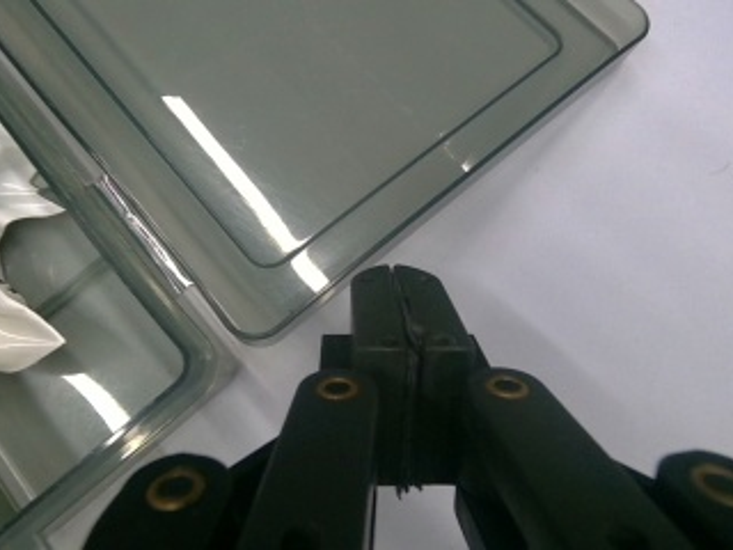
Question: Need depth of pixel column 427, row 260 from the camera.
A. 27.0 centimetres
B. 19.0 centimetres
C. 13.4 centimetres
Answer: C

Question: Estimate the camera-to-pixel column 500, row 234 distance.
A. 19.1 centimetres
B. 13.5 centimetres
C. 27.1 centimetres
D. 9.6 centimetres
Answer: B

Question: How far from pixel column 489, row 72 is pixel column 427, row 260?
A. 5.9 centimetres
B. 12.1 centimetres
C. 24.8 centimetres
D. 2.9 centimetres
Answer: A

